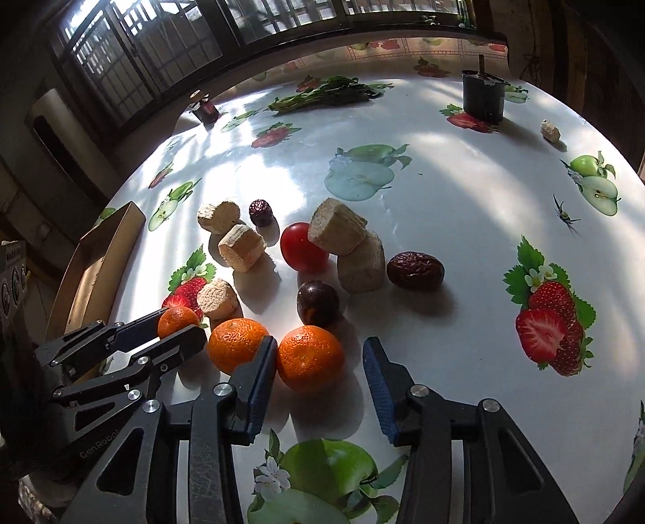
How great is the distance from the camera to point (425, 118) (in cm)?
24.8

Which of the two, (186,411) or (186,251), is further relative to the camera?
(186,251)

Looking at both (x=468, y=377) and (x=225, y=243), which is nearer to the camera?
(x=468, y=377)

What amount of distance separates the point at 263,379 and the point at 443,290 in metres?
0.106

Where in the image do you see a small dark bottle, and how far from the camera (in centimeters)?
[206,109], 50.9 centimeters

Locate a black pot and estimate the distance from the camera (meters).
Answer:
(483, 95), 0.200 meters

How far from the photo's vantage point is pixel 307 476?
0.090 metres

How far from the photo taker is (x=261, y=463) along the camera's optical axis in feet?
0.322

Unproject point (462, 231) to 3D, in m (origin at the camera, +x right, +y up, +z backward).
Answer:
(0.095, 0.022, -0.147)

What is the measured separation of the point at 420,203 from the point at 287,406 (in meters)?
0.162

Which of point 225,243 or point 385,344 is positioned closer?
point 385,344

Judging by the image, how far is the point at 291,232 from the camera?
147mm

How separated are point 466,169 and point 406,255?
123 mm

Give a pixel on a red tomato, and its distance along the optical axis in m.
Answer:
[301, 247], 0.144 m

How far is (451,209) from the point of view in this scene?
0.160 metres

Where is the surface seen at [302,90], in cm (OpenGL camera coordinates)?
(-4.1, 37.4, -44.4)

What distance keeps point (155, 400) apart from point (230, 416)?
2.8 cm

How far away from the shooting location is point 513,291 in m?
0.114

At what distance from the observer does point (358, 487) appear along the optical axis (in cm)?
8.2

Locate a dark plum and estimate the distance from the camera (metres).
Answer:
[318,303], 0.126 metres

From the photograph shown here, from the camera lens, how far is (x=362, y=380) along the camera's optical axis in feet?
0.375
